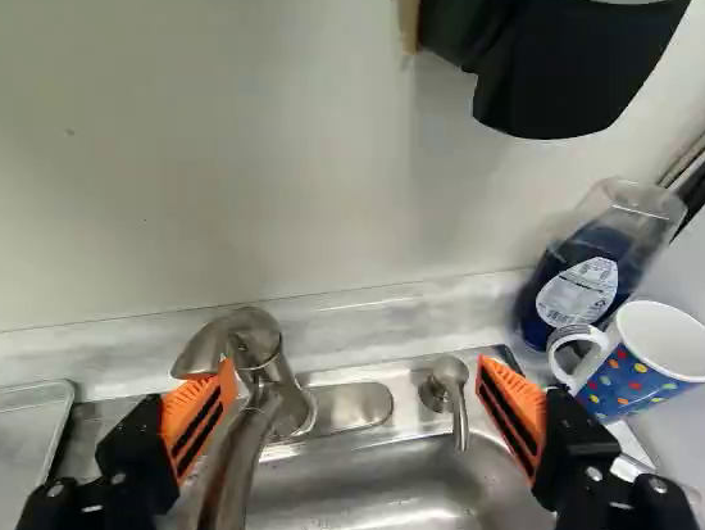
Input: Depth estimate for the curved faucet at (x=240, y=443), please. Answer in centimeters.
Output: 17.8 centimetres.
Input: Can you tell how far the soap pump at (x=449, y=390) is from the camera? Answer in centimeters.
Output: 32.3 centimetres.
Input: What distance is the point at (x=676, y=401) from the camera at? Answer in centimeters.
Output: 30.0 centimetres.
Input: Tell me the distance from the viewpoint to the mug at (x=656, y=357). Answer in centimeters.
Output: 26.4 centimetres.
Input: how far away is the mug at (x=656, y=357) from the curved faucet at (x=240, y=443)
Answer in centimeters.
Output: 35.6 centimetres.
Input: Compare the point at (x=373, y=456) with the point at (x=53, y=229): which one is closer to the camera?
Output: The point at (x=53, y=229).
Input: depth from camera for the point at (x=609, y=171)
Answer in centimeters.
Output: 31.4 centimetres.
